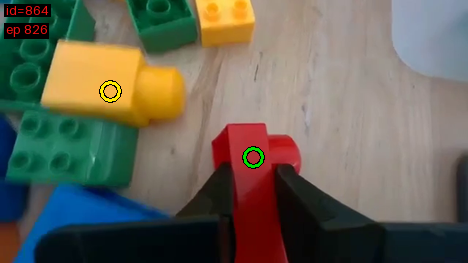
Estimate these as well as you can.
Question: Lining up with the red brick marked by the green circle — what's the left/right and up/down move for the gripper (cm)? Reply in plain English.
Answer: To center the red brick marked by the green circle on the tool axis, the gripper moves 0.3 cm to the left and 1.2 cm up.

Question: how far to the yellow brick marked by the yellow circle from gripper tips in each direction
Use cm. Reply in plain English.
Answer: Seen from the gripper's frame, the fingertips reach the yellow brick marked by the yellow circle by moving 6.4 cm to the left, 3.7 cm up and 0.5 cm forward.

